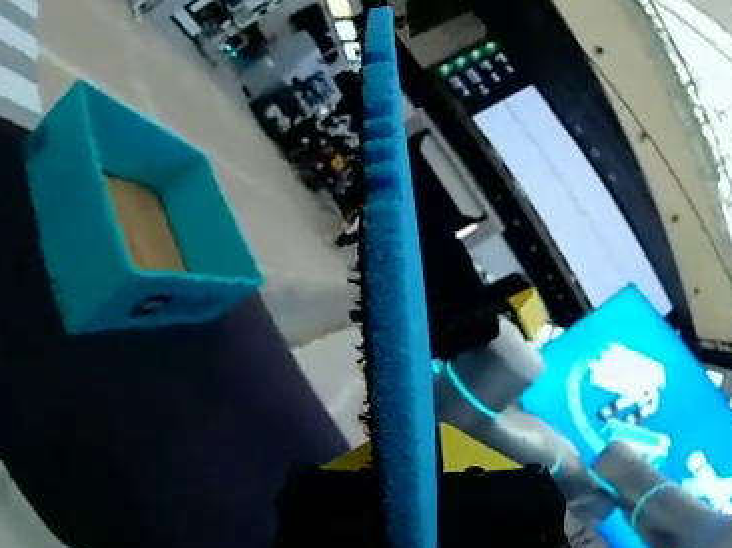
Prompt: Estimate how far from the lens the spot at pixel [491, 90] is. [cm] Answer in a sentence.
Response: The camera is 663 cm from the spot at pixel [491, 90].

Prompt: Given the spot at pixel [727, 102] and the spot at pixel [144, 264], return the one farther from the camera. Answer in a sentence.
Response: My answer is the spot at pixel [727, 102].

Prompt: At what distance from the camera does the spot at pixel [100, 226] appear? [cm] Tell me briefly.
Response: Looks like 39 cm.

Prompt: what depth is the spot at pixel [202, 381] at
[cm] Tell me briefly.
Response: 62 cm, roughly.

